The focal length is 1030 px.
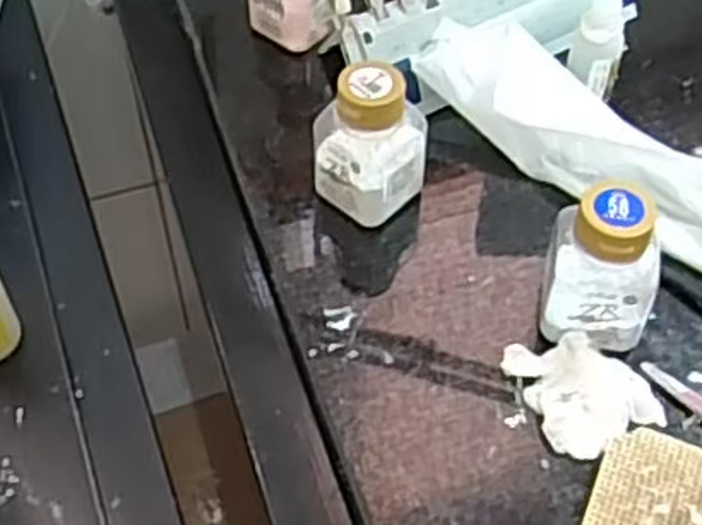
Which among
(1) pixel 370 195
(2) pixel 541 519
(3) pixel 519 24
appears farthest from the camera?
(3) pixel 519 24

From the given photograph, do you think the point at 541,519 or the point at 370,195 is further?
the point at 370,195

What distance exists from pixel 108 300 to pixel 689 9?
0.352 metres

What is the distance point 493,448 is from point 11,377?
249 mm

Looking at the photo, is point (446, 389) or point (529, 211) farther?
point (529, 211)

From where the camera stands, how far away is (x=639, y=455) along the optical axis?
0.397m

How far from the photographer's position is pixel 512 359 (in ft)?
1.410

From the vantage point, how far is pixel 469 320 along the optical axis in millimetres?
448

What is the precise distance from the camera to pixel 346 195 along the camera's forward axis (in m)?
0.467

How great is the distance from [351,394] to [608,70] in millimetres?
208

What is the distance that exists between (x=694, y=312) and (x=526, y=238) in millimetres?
79

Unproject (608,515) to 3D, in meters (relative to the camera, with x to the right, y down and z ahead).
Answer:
(0.094, 0.092, 0.384)

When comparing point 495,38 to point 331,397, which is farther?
point 495,38

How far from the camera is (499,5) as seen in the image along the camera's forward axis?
1.707 feet

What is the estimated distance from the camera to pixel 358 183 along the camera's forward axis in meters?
0.454

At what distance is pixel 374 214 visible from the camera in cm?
46.7

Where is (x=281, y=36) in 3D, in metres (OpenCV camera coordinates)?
(-0.037, -0.121, 0.540)

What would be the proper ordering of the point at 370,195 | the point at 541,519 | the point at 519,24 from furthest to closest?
the point at 519,24 > the point at 370,195 > the point at 541,519

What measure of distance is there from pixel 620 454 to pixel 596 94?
0.619 ft

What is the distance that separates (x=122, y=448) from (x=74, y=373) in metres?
0.049

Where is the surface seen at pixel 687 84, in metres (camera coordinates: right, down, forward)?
(0.176, -0.093, 0.532)

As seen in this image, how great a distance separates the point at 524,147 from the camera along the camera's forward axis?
1.614 feet

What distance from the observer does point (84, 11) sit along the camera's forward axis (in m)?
0.681
